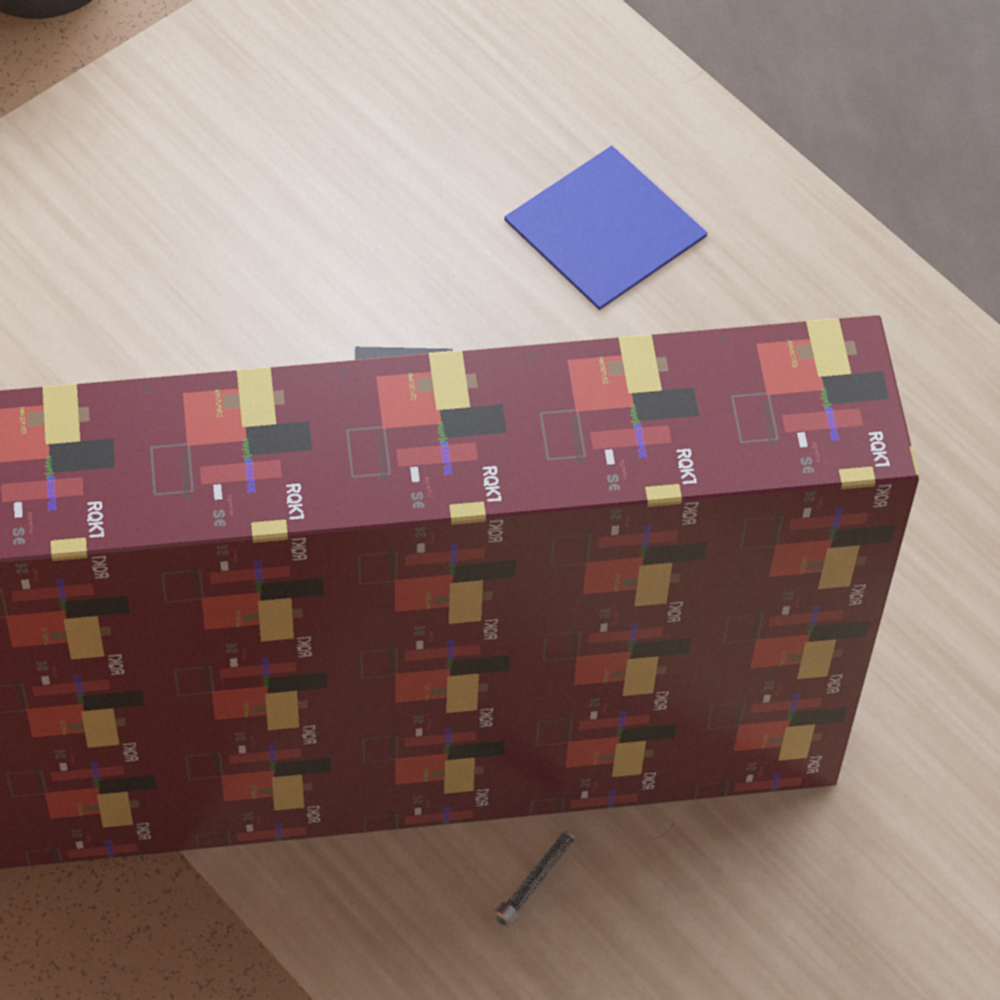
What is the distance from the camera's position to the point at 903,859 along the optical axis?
96.7 cm

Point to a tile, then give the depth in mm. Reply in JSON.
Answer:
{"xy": [605, 227], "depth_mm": 1097}

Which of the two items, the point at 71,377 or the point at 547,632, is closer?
the point at 547,632

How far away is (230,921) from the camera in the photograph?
37.39 inches

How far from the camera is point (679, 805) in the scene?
975 mm

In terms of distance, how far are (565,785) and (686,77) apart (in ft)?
1.040

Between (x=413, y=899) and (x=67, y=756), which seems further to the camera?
(x=413, y=899)

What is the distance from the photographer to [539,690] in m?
0.899

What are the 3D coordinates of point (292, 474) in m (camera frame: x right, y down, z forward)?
(-0.057, -0.007, 0.817)

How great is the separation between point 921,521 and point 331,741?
243mm

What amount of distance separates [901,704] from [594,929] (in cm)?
13.3

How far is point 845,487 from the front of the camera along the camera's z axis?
82.2 cm

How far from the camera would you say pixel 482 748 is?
3.038ft

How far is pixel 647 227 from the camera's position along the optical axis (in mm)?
1098

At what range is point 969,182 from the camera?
1536 mm

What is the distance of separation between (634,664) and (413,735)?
7.3cm

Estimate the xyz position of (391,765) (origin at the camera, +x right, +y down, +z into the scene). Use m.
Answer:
(-0.034, 0.082, 0.928)
